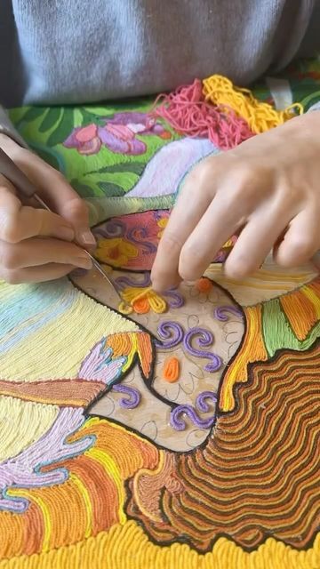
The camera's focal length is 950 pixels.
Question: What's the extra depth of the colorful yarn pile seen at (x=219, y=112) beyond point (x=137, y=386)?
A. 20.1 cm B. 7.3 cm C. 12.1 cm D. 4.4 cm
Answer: A.

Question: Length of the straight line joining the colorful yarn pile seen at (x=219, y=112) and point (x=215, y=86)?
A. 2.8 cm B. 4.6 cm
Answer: A.

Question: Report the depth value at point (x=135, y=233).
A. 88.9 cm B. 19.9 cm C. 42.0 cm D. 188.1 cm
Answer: A.

